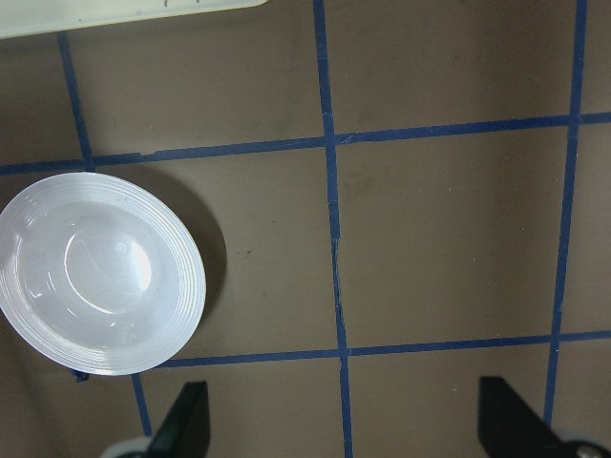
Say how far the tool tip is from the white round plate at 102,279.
0.398 m.
